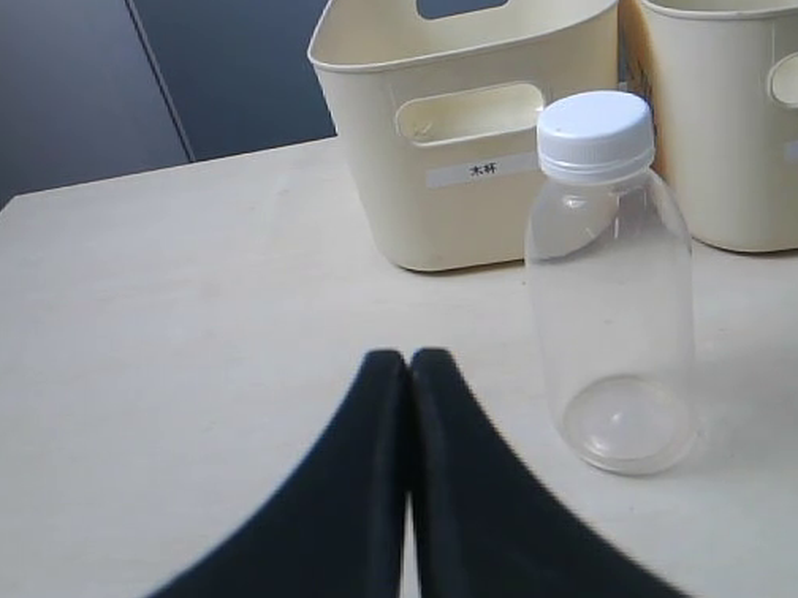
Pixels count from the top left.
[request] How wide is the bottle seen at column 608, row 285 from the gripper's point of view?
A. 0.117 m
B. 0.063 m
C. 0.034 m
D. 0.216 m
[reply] B.
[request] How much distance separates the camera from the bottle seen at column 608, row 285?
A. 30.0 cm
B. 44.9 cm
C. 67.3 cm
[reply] A.
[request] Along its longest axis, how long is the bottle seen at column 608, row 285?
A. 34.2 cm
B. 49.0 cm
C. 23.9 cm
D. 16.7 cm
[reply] D.
